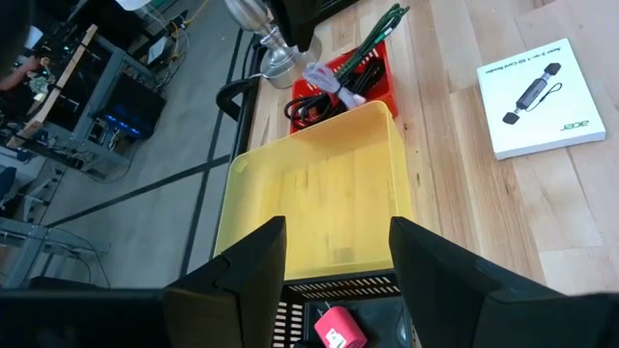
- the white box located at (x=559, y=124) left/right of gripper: right
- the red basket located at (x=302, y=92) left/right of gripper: left
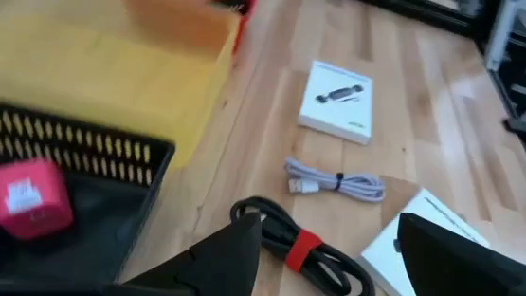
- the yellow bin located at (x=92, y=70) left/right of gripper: left
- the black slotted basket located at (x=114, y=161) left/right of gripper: left
